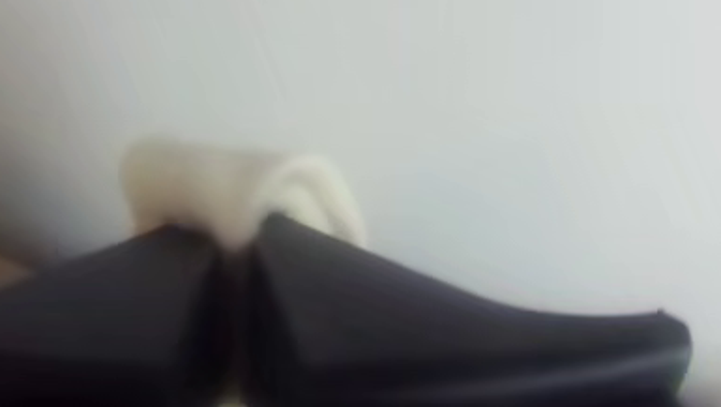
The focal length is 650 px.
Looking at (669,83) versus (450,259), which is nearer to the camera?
(669,83)

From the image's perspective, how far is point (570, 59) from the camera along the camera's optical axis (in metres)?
0.48

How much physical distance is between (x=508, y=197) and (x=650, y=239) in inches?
5.64

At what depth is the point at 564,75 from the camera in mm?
493

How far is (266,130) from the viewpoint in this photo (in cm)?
58.8

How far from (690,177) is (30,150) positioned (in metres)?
0.70

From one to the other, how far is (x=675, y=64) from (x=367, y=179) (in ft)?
0.94

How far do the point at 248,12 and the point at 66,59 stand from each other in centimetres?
22.4

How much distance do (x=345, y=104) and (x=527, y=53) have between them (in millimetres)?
162

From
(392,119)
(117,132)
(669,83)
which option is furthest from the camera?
(117,132)

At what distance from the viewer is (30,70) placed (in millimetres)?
627

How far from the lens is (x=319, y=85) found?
1.801 ft

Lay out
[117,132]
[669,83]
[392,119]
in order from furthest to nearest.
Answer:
1. [117,132]
2. [392,119]
3. [669,83]

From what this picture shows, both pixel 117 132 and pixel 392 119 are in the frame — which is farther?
pixel 117 132

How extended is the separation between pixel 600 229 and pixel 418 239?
17.0 cm

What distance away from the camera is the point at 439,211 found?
586 mm

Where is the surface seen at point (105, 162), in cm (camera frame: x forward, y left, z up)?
(66.2, 27.5, 3.9)

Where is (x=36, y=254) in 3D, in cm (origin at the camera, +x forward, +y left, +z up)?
(78.4, 42.4, -8.4)

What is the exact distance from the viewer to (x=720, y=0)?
430 millimetres

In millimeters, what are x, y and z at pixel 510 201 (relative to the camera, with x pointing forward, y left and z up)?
(564, -133, -2)

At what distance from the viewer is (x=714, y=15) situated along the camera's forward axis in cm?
43.7

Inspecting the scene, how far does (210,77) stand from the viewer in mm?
572
